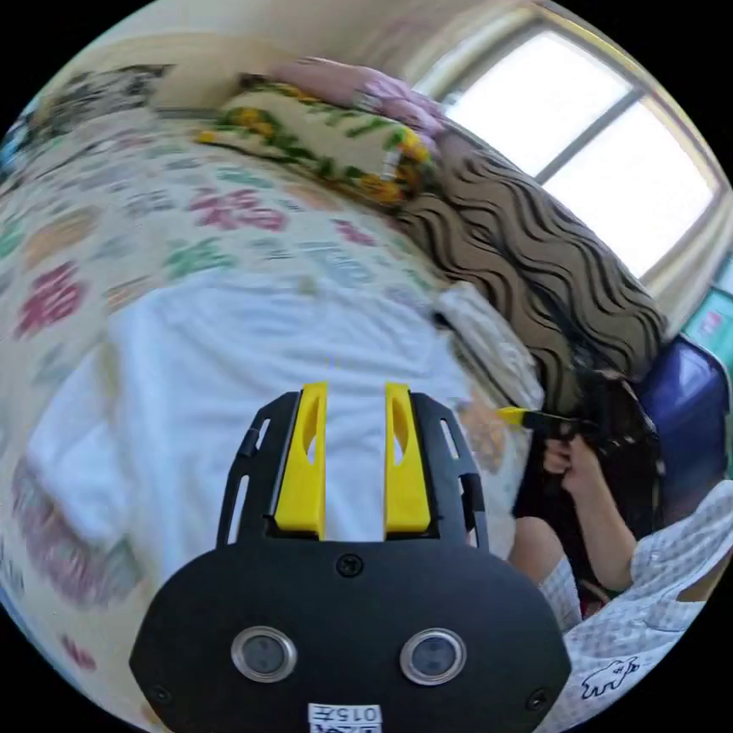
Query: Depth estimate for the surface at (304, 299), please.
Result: 0.341 meters
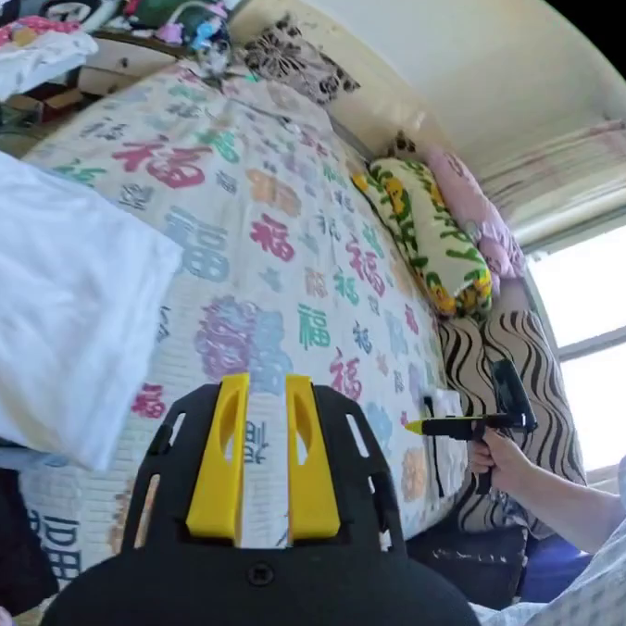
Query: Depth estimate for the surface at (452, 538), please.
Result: 0.687 meters
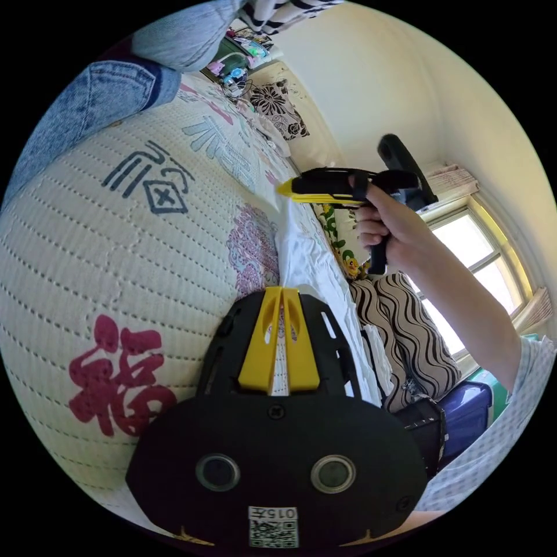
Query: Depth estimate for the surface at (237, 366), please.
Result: 0.066 meters
